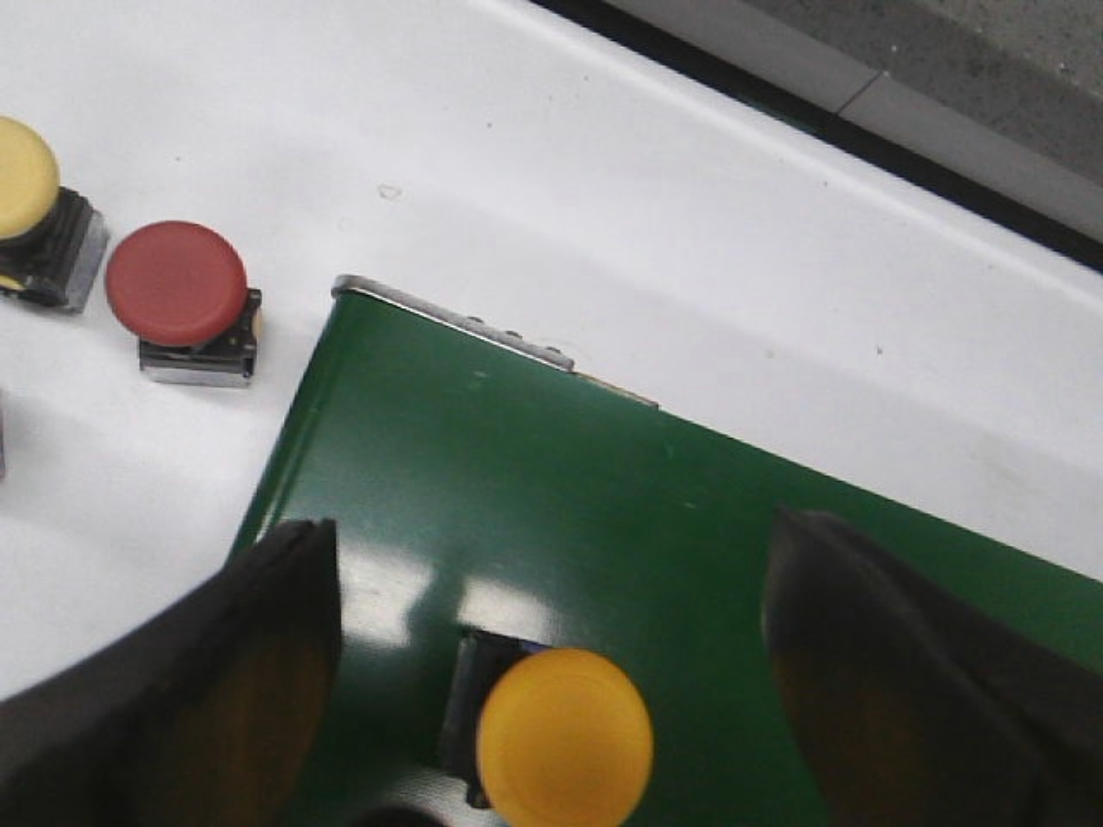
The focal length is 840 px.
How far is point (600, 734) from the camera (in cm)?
17.8
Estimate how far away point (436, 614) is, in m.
0.247
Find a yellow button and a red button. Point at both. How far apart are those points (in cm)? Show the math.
Yellow button: at (564, 745), depth ≈ 17.6 cm
Red button: at (178, 288), depth ≈ 24.6 cm
Difference in the image plane ≈ 15.0 cm
Depth difference = 24.6 - 17.6 = 7.0 cm
Total distance = √(difference in the image plane² + depth difference²) = √(15.0² + 7.0²) = 16.6 cm
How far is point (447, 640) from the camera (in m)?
0.246
